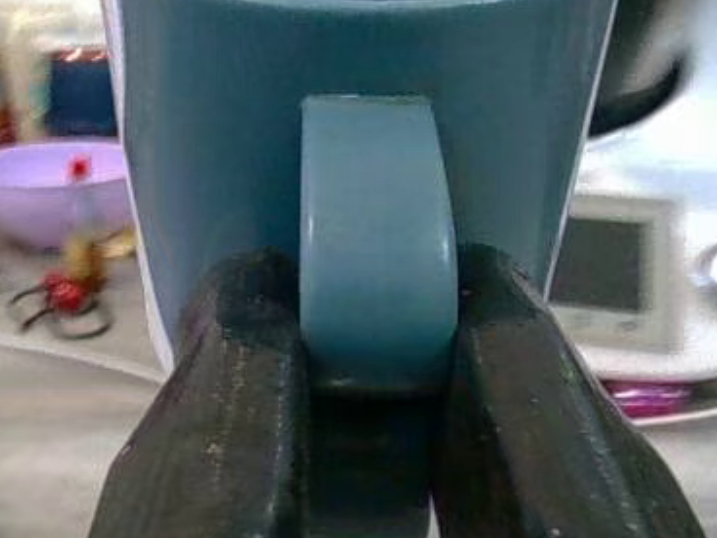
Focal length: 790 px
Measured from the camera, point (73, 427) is 35.8 centimetres away.
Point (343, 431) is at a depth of 7.9 centimetres.
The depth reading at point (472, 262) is 8.5 centimetres.
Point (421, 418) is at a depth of 7.9 centimetres.
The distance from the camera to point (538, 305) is 7.8 centimetres.
